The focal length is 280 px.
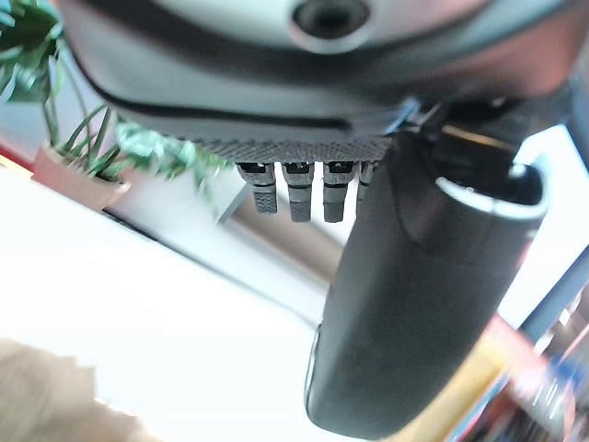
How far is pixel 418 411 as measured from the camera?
93 mm

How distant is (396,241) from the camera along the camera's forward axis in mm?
61

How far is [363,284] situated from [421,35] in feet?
0.173

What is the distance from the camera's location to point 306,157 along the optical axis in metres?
0.079

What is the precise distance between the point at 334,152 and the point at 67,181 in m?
1.101

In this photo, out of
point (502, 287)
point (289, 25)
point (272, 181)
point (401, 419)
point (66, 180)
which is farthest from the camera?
point (66, 180)

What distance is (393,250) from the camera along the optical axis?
0.202ft

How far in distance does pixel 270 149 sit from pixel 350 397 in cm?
8.6

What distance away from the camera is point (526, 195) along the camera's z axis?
0.186 feet

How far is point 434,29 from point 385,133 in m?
0.021

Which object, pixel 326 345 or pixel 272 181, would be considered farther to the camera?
pixel 272 181

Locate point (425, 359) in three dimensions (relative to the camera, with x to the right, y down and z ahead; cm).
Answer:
(3.3, 3.6, 8.0)

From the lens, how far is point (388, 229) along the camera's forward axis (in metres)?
0.063

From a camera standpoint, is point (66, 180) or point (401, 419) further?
point (66, 180)

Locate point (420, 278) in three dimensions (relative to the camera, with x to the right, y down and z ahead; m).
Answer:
(0.025, 0.010, 0.062)

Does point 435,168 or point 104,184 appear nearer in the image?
point 435,168

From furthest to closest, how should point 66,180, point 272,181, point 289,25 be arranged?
point 66,180
point 272,181
point 289,25

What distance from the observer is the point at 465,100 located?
0.056 m

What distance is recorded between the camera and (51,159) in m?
0.840

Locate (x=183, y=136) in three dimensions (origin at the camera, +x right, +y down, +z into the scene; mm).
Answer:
(-29, -22, 65)

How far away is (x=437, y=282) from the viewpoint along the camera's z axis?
62 mm

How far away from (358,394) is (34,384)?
0.224m

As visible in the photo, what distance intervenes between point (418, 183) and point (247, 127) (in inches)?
1.52
